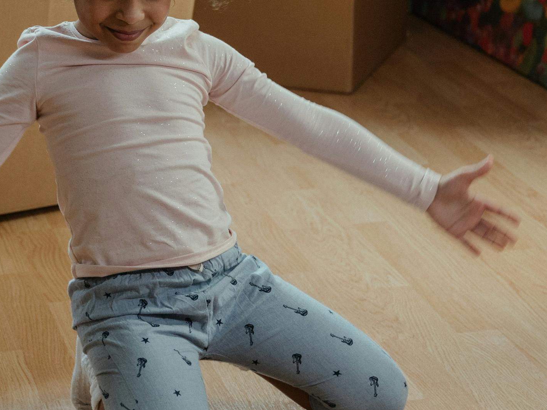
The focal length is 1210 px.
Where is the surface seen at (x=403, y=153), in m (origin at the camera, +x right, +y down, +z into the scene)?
(0.23, -0.10, 2.26)

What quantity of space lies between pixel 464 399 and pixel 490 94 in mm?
1124

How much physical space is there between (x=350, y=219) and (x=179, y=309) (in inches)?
27.0

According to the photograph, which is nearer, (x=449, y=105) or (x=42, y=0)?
(x=42, y=0)

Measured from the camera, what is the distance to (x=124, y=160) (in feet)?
4.39

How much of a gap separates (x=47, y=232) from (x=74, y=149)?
1.93 feet

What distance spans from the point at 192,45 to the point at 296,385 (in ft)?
1.35

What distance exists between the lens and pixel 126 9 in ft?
4.28

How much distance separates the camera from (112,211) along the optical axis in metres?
1.34

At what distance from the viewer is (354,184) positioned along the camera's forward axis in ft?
6.89

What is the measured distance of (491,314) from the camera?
68.1 inches

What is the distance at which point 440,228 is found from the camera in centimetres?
147

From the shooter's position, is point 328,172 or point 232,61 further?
point 328,172

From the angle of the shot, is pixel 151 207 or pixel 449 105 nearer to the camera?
pixel 151 207

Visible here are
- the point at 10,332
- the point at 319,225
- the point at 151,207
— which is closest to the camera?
the point at 151,207

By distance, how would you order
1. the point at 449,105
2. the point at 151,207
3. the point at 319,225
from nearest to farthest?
the point at 151,207, the point at 319,225, the point at 449,105

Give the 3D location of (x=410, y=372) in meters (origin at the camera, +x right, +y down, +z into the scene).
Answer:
(0.17, 0.21, 1.59)

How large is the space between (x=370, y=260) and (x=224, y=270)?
50cm

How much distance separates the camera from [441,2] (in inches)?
115

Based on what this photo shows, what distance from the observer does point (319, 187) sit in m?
2.09

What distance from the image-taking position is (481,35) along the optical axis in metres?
2.77

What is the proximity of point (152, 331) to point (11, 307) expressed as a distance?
434 mm

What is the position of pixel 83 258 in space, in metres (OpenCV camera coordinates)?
(-0.21, 0.06, 1.36)
